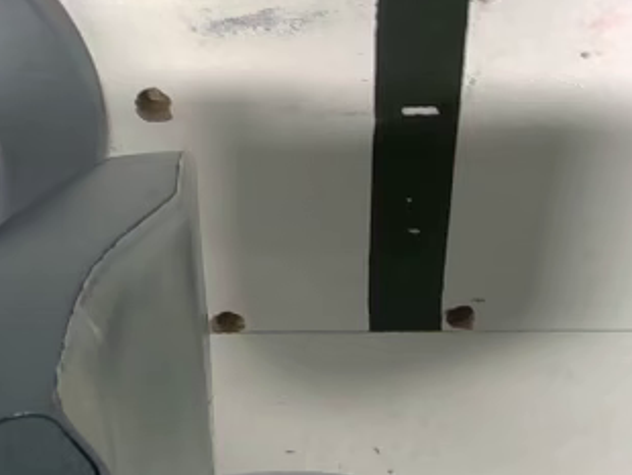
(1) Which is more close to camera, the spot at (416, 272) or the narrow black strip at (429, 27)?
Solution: narrow black strip at (429, 27)
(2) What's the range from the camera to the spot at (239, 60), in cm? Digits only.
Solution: 18.2
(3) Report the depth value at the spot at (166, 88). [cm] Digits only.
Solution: 18.5
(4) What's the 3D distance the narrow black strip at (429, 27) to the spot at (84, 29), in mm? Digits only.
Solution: 77
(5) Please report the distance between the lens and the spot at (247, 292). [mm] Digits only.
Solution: 221
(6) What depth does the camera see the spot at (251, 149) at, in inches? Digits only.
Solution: 7.7
